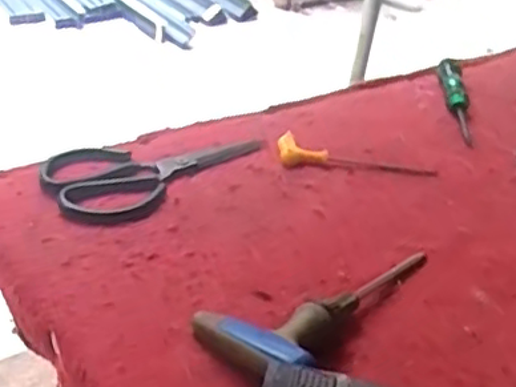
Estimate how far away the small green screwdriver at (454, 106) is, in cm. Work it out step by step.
Edges: (446, 58), (469, 146)
Real size across the view ≈ 10.3 cm
Size in the image = √((469 − 446)² + (146 − 58)²) = 91 px
Focal length ≈ 760 px
Distance = focal length × real size / size in the image = 760 × 10.3 / 91 = 86.0 cm
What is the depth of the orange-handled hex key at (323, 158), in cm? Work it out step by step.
Edges: (280, 162), (436, 171)
Real size across the view ≈ 15.2 cm
Size in the image = √((436 − 280)² + (171 − 162)²) = 156 px
Distance = focal length × real size / size in the image = 760 × 15.2 / 156 = 74.1 cm
